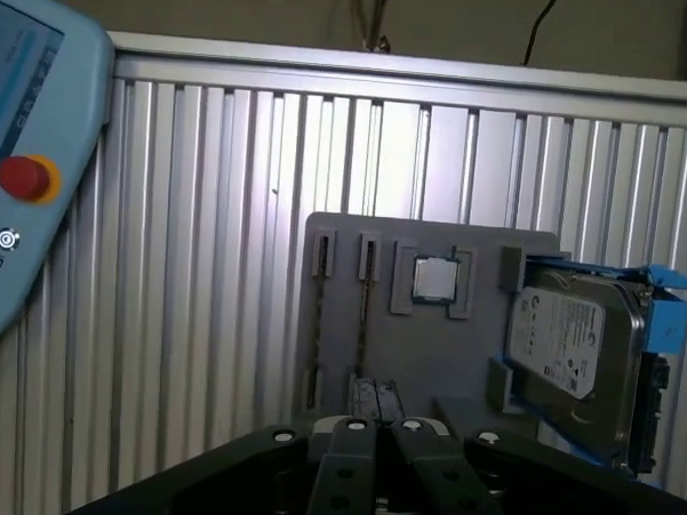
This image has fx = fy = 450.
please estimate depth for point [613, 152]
Depth: 37.7 centimetres.
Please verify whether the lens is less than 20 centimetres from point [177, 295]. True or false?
false
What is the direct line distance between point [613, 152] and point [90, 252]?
44.0 centimetres
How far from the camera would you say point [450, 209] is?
Roughly 37.2 centimetres from the viewpoint.
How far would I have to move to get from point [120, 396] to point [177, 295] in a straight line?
I'd say 10.2 centimetres.
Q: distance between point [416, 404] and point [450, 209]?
Around 16.4 centimetres, point to point.
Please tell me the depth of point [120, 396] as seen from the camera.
Roughly 37.6 centimetres.
